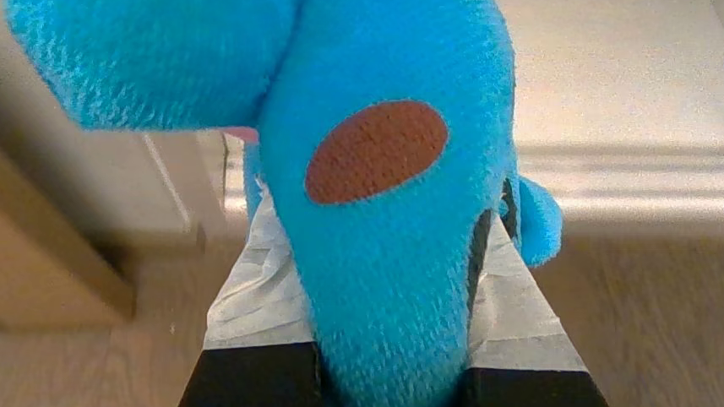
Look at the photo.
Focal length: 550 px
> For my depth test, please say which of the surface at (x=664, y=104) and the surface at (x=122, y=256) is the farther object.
The surface at (x=664, y=104)
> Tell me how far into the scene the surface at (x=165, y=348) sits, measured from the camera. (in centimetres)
72.0 cm
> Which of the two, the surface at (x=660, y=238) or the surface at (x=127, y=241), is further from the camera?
The surface at (x=660, y=238)
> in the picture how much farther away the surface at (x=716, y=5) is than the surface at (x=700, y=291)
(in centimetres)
14.2 cm
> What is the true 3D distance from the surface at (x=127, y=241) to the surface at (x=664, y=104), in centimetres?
82.3 cm
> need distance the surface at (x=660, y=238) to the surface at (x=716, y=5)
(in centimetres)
43.5 cm
